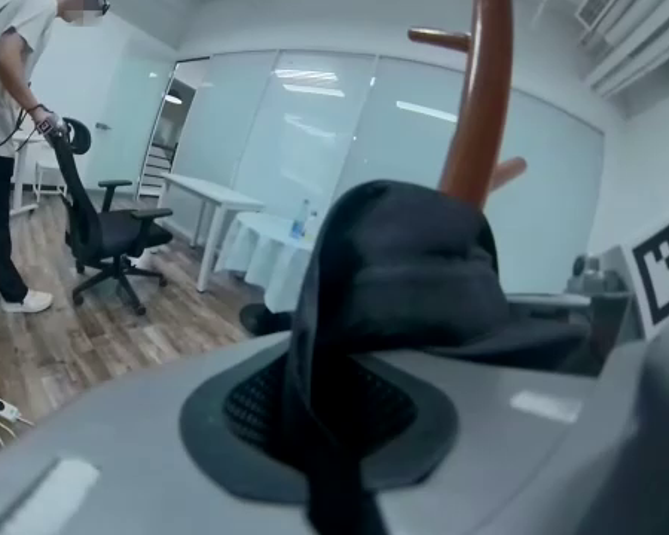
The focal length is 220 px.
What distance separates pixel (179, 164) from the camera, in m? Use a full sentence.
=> Pixel (179, 164) lies at roughly 2.30 m from the camera.
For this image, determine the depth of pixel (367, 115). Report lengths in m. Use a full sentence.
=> From the look of it, pixel (367, 115) is 1.66 m from the camera.
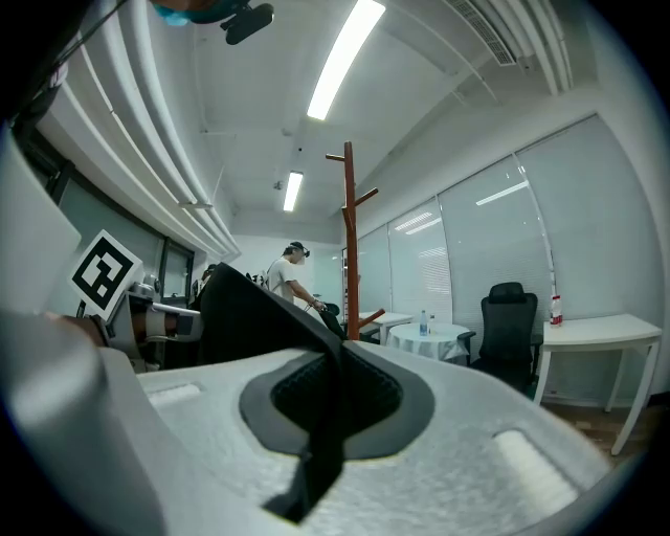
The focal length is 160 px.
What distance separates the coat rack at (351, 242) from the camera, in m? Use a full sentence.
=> The coat rack at (351, 242) lies at roughly 0.49 m from the camera.
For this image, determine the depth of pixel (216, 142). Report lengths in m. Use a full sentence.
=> From the look of it, pixel (216, 142) is 1.79 m from the camera.
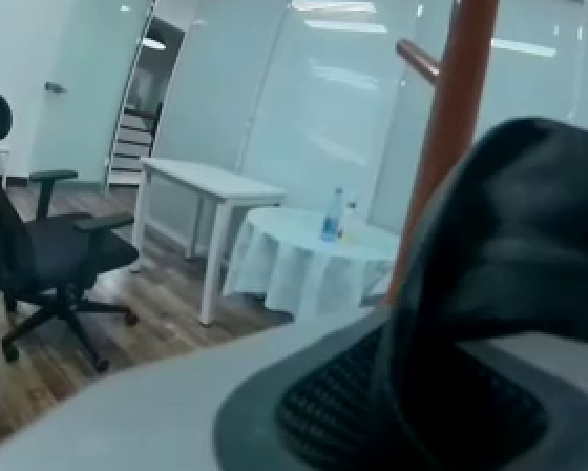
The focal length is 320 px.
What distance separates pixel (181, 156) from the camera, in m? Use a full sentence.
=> Pixel (181, 156) lies at roughly 2.90 m from the camera.
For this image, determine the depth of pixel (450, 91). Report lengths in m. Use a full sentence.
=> From the look of it, pixel (450, 91) is 0.16 m from the camera.
